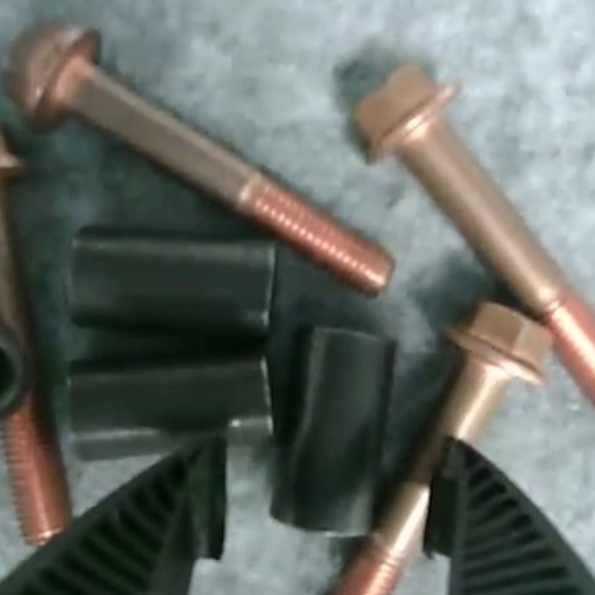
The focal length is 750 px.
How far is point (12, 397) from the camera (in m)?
0.119
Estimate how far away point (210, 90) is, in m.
0.135
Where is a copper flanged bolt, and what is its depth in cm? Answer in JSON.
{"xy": [400, 119], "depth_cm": 12.1}
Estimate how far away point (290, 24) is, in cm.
13.5
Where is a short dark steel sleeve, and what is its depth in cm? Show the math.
Pixel: (327, 482)
Edge pixels: (319, 531), (352, 330)
Size in the image = sqrt((352 - 319)^2 + (531 - 330)^2) = 204 px
Physical size ≈ 3.3 cm
Depth = focal length * physical size / size in the image = 750 * 3.3 / 204 = 12.1 cm
